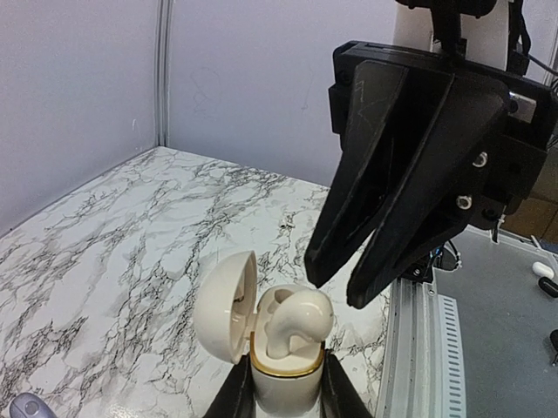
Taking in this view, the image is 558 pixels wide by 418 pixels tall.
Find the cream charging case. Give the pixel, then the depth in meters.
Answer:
(283, 383), 0.071 meters

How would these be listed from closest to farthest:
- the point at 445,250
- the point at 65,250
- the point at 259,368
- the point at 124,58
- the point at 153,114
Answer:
the point at 259,368 < the point at 65,250 < the point at 445,250 < the point at 124,58 < the point at 153,114

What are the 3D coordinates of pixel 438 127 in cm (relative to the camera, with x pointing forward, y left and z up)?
(7.6, -4.5, 2.6)

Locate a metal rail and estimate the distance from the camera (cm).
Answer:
(418, 340), 36.9 cm

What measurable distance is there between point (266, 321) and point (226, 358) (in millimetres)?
19

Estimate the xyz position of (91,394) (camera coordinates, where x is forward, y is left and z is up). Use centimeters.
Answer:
(23.8, 21.6, -20.1)

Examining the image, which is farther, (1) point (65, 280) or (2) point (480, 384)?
(1) point (65, 280)

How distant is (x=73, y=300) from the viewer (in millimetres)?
338

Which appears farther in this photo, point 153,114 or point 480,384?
point 153,114

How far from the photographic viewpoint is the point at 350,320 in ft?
1.271

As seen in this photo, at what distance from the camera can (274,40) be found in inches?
25.32

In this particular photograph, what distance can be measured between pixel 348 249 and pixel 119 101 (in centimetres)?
80.2

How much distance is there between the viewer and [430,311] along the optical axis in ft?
1.363

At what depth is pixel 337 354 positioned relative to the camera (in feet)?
1.108

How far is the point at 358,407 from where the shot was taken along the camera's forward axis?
6.0 cm

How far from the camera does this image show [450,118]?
0.247 feet

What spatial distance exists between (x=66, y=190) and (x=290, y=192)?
0.551 meters

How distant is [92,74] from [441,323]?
2.904ft

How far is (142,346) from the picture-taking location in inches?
12.16
